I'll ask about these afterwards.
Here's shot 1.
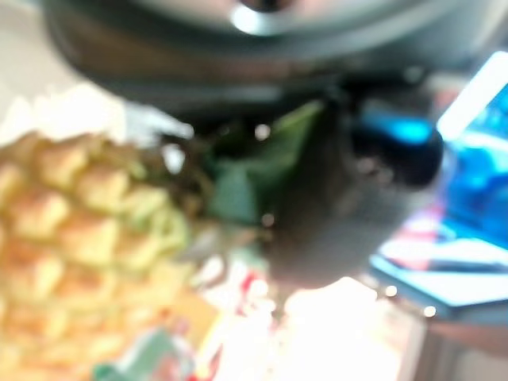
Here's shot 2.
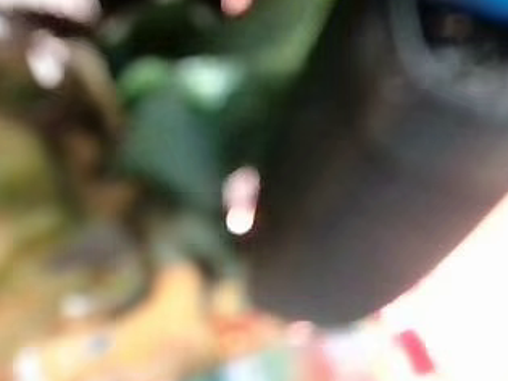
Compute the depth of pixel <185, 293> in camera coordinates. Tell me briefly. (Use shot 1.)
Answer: It's about 10.1 cm away.
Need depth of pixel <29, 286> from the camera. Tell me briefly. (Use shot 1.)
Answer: 7.6 cm or so.
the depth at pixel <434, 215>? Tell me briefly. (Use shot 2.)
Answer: The depth is 8.2 cm.
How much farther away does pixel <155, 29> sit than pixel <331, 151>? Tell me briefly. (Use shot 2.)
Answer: Roughly 2.7 cm.
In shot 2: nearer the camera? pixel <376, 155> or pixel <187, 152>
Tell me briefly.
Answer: Pixel <376, 155> is closer to the camera.
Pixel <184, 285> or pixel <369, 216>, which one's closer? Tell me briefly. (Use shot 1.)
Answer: Going with pixel <369, 216>.
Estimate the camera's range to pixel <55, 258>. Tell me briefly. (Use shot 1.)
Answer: About 8.1 cm.
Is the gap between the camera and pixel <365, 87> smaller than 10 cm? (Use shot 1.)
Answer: yes
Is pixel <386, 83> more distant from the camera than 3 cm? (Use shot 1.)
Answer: yes
